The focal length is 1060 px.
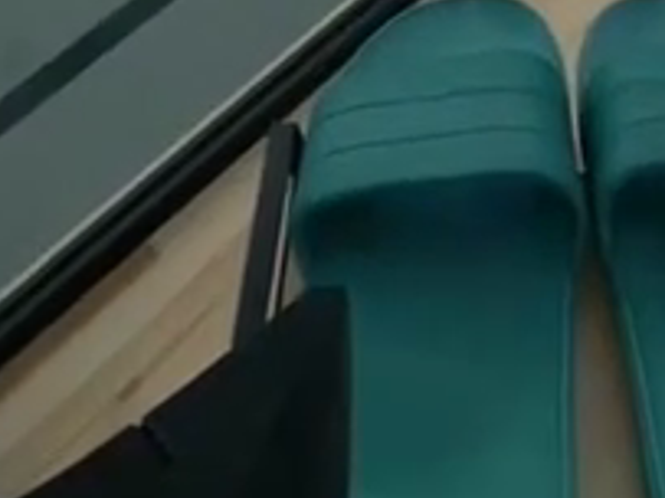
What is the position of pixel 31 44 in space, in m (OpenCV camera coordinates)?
(-0.548, -0.377, 1.968)

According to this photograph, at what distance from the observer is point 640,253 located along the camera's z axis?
0.356 meters

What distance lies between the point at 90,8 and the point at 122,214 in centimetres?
148.4

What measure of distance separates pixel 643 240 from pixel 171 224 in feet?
1.094

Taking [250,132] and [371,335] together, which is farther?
[250,132]

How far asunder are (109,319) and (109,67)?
1.386 m

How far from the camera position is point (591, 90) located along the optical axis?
0.388 meters

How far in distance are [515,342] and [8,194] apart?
5.081 ft

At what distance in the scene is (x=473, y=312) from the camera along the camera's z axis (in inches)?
13.69

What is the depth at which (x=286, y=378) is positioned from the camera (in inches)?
3.32

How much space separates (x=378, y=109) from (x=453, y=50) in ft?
0.139

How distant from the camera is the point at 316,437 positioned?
86 mm

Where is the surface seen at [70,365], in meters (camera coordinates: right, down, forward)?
(-0.138, 0.060, 0.583)

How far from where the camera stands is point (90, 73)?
1.901 m

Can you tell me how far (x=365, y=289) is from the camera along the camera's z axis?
359 millimetres

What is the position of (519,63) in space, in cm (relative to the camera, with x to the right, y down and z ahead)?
(6.9, -6.8, 38.1)

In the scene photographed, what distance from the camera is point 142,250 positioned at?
616 millimetres

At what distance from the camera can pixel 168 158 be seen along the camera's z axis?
63.4 centimetres

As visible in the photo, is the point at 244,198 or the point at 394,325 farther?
the point at 244,198

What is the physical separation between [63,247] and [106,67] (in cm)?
136.2

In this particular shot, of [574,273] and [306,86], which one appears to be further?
[306,86]
